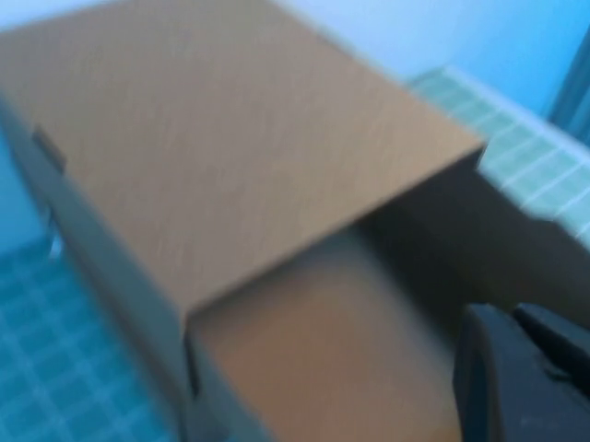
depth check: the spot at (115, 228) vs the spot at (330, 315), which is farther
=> the spot at (330, 315)
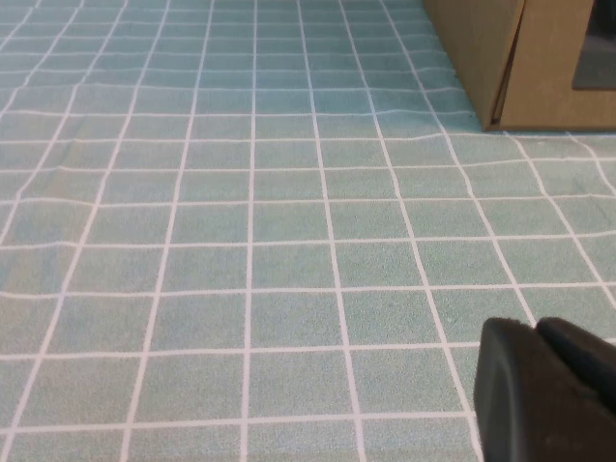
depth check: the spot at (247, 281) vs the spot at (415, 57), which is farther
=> the spot at (415, 57)
